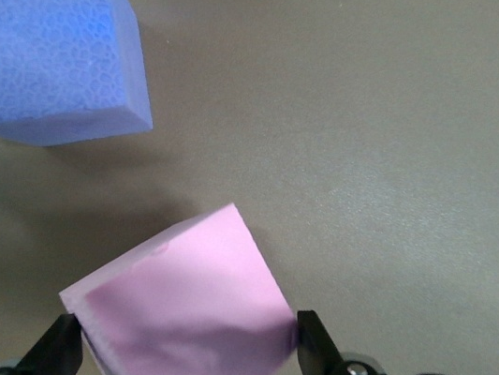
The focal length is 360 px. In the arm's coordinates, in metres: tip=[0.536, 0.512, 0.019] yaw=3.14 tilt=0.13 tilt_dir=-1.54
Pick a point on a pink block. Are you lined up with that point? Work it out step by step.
Pink block: pixel (188, 321)
Spot straight below the gripper: (190, 316)
Gap right in the image ≈ 0.001 m
Gap up in the image ≈ 0.010 m
Image right, in the arm's axes = (cos(yaw), sin(yaw)) = (cos(3.14), sin(3.14)) = (-1.000, 0.002)
Image up, in the arm's axes = (-sin(yaw), cos(yaw)) = (-0.002, -1.000)
Move = gap right × image right + gap up × image up = 0.001 × (-1.000, 0.002) + 0.010 × (-0.002, -1.000) = (-0.001, -0.010) m
New position = tip + move = (0.536, 0.512) + (-0.001, -0.010) = (0.535, 0.502) m
Distance to move = √((-0.001)² + (-0.010)²) = 0.010 m
Lined up (within 0.02 m)? 0.010 < 0.02, so yes
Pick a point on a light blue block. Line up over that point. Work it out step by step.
Light blue block: pixel (49, 61)
Spot straight below the gripper: (190, 316)
Gap right in the image ≈ -0.045 m
Gap up in the image ≈ 0.101 m
Image right, in the arm's axes = (cos(yaw), sin(yaw)) = (cos(3.14), sin(3.14)) = (-1.000, 0.002)
Image up, in the arm's axes = (-sin(yaw), cos(yaw)) = (-0.002, -1.000)
Move = gap right × image right + gap up × image up = -0.045 × (-1.000, 0.002) + 0.101 × (-0.002, -1.000) = (0.045, -0.101) m
New position = tip + move = (0.536, 0.512) + (0.045, -0.101) = (0.581, 0.411) m
Distance to move = √(0.045² + (-0.101)²) = 0.111 m
Already lined up (within 0.02 m)? 0.111 ≥ 0.02, so no
